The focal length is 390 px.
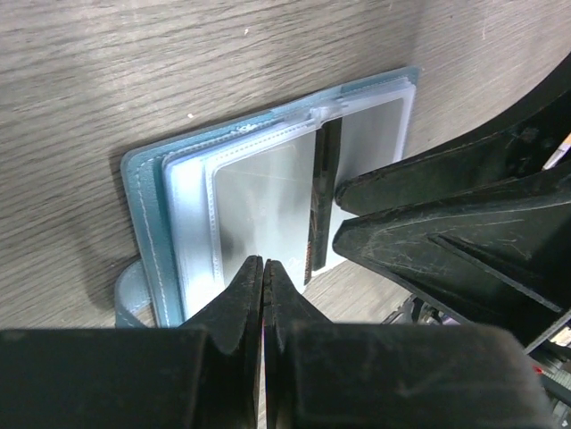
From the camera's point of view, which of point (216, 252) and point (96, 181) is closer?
point (96, 181)

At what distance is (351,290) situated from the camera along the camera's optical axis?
0.907 ft

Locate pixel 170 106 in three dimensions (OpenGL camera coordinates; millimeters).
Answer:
(-35, 33, -116)

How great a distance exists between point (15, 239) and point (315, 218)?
121mm

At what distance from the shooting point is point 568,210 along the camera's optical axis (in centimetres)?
12.8

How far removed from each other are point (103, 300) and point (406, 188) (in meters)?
0.13

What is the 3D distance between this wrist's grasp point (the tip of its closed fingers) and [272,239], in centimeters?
2.1

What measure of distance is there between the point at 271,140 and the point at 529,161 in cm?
11.2

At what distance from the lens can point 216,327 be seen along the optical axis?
79 millimetres

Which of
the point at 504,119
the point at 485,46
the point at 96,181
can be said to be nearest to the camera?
the point at 96,181

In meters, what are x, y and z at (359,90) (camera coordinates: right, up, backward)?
(0.033, 0.055, -0.175)

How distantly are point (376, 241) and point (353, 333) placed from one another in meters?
0.12

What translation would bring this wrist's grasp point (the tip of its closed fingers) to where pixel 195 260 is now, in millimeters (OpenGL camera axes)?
(-24, 2, 8)

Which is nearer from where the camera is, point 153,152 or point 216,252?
point 153,152

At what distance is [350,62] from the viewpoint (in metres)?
0.17

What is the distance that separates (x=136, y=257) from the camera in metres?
0.13

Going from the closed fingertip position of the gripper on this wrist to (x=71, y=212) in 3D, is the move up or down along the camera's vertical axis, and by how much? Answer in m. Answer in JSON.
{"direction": "up", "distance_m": 0.019}

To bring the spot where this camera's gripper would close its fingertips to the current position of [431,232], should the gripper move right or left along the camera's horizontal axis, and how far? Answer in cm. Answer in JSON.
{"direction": "right", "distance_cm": 6.2}

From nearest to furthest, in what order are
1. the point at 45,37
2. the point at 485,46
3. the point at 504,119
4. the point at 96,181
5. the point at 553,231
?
the point at 45,37, the point at 96,181, the point at 553,231, the point at 504,119, the point at 485,46

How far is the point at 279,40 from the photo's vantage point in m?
0.13

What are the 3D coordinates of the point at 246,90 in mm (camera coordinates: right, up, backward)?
(-14, 43, -134)

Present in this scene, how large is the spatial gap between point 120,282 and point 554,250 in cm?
15.1

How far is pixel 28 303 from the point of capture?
4.36 inches

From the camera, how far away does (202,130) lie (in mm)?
127

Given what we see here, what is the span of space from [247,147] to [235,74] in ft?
0.08

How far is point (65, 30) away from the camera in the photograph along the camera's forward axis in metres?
0.09

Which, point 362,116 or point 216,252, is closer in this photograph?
point 216,252
